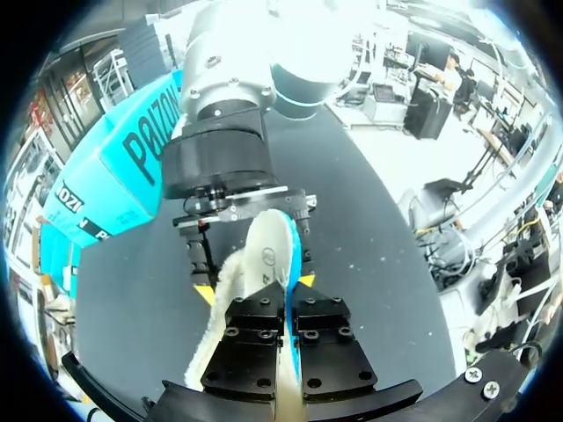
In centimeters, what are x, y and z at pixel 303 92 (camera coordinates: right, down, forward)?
(2.2, -16.3, 20.6)

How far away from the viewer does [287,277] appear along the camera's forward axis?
108mm

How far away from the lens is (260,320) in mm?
74

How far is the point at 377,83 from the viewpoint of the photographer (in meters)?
1.270

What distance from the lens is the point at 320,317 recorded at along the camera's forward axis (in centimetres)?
7.4

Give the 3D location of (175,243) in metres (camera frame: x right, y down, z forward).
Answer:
(-0.158, 0.039, 0.230)

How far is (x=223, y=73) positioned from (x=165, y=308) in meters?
0.266

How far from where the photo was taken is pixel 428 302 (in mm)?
171

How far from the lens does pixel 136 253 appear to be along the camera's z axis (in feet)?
0.720

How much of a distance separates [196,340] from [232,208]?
165 millimetres

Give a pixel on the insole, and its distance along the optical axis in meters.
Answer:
(268, 251), 0.127 meters

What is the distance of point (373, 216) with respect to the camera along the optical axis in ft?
0.795

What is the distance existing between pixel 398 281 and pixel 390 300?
27 mm

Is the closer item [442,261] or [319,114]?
[319,114]

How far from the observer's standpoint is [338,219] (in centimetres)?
24.2

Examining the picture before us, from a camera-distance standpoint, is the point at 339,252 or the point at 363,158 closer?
the point at 339,252

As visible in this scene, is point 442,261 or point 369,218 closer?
point 369,218

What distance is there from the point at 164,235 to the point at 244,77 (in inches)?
9.41
